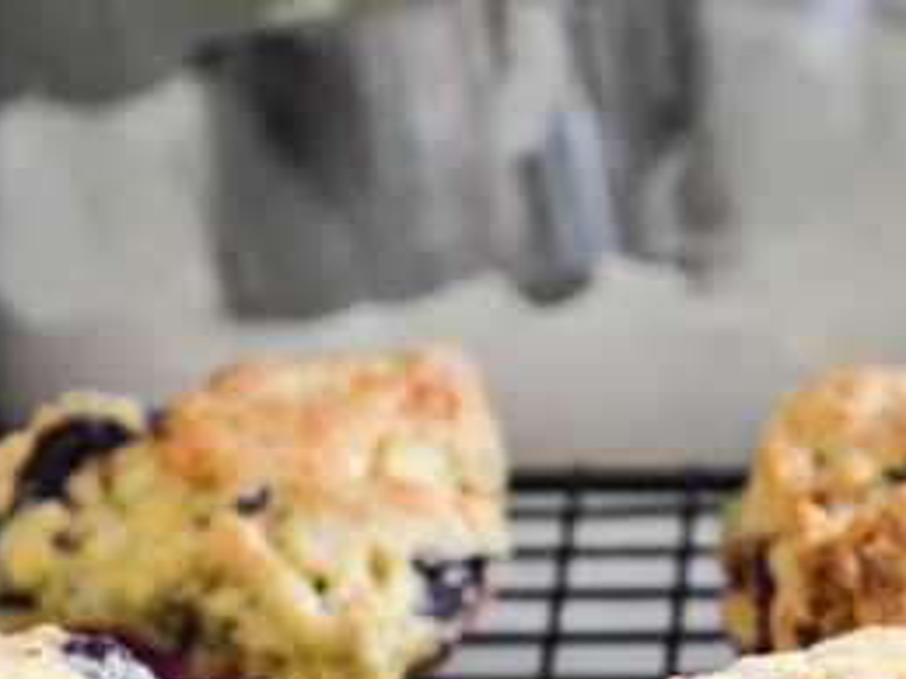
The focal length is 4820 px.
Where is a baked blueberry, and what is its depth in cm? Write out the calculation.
Pixel: (64, 456)
Edges: (15, 495), (120, 421)
Span in the image = √((120 − 15)² + (495 − 421)²) = 128 px
True span ≈ 1.5 cm
Distance = focal length × true span / span in the image = 4820 × 1.5 / 128 = 56.5 cm
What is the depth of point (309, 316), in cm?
62.9
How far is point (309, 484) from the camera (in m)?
0.55
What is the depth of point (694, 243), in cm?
62.6
